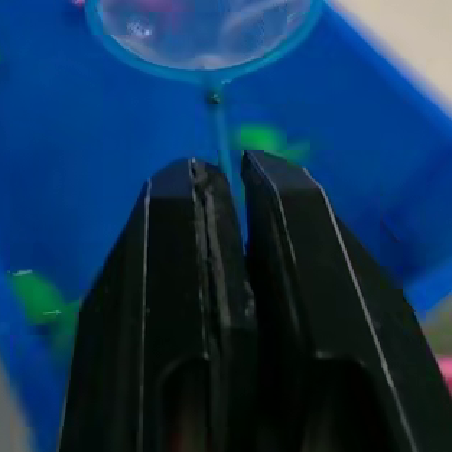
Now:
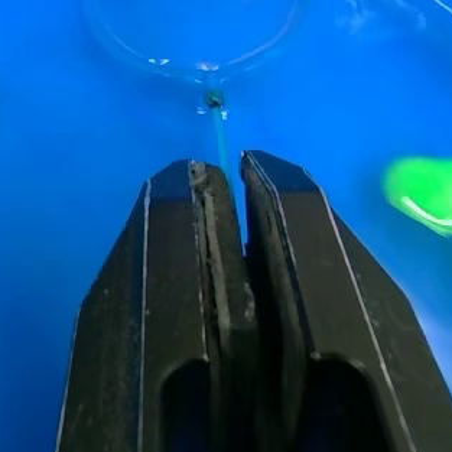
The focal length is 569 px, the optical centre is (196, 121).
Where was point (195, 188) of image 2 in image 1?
on the gripper
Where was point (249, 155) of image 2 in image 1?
on the gripper
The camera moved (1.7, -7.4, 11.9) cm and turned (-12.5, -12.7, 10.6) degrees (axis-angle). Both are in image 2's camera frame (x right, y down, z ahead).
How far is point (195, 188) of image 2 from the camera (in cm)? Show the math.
Same point in image 1: it moves with the camera, so can't triangulate
Estimated depth ~ 8.0 cm
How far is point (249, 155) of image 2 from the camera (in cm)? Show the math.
Same point in image 1: it moves with the camera, so can't triangulate
Estimated depth ~ 8.9 cm
